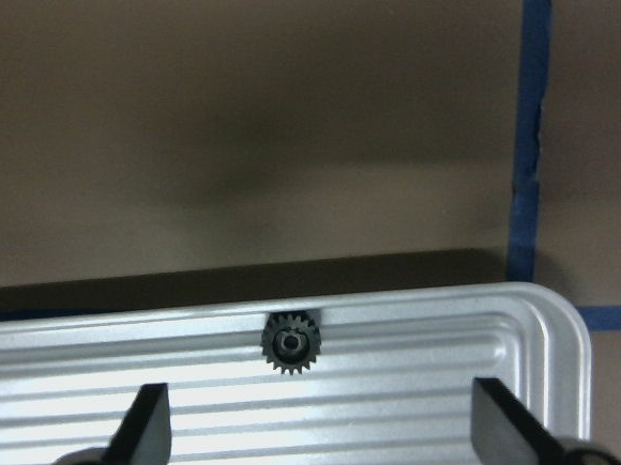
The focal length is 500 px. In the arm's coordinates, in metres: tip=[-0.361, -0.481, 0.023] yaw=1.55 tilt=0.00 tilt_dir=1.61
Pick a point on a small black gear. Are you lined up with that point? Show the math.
Small black gear: pixel (291, 339)
Spot straight below the gripper: (313, 371)
Offset right in the picture ≈ -0.007 m
Offset up in the picture ≈ 0.010 m
Picture right, in the arm's axes = (cos(yaw), sin(yaw)) = (cos(1.55), sin(1.55)) = (0.021, 1.000)
Picture up, in the arm's axes = (-sin(yaw), cos(yaw)) = (-1.000, 0.021)
Move = offset right · picture right + offset up · picture up = -0.007 · (0.021, 1.000) + 0.010 · (-1.000, 0.021) = (-0.010, -0.007) m
Target = tip + move = (-0.361, -0.481) + (-0.010, -0.007) = (-0.371, -0.488) m
Distance to move = √((-0.010)² + (-0.007)²) = 0.012 m
Lined up (within 0.02 m)? 0.012 < 0.02, so yes
